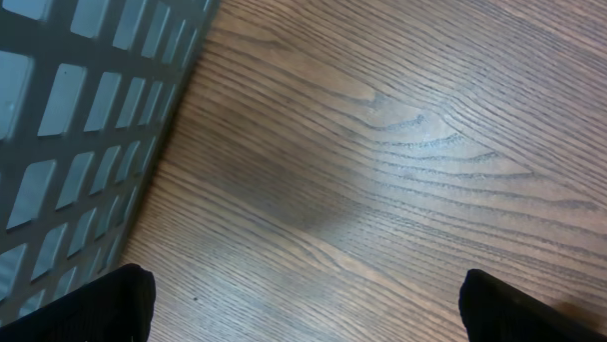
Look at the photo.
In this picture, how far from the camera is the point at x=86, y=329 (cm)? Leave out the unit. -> 7.1
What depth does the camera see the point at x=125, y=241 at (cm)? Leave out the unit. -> 26.4
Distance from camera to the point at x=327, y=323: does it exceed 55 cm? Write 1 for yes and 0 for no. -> 0
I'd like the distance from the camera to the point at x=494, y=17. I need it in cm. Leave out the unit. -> 22.9
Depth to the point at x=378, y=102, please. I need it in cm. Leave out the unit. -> 24.2
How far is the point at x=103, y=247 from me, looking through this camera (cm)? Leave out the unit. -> 20.7
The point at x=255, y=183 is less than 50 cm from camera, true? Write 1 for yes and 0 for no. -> 1
